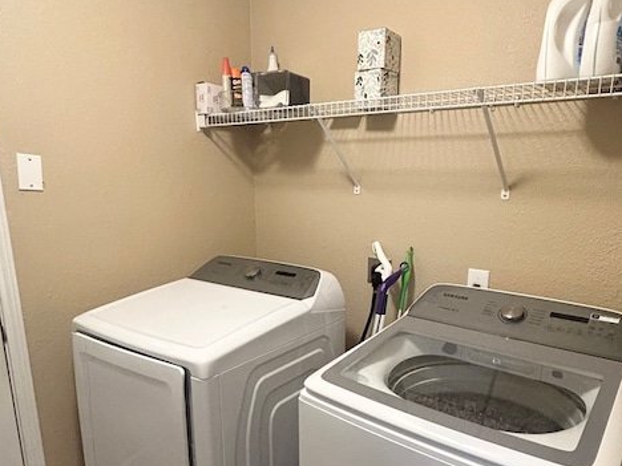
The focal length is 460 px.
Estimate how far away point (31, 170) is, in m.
1.52
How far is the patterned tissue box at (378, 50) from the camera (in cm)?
164.3
